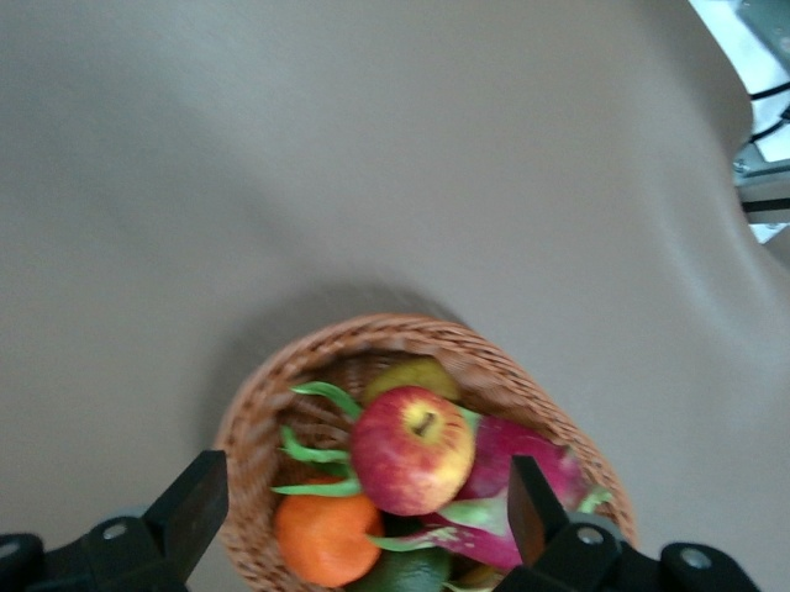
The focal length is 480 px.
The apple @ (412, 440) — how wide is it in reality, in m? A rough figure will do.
Approximately 0.07 metres.
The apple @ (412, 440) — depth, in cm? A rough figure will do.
Looks like 26 centimetres.
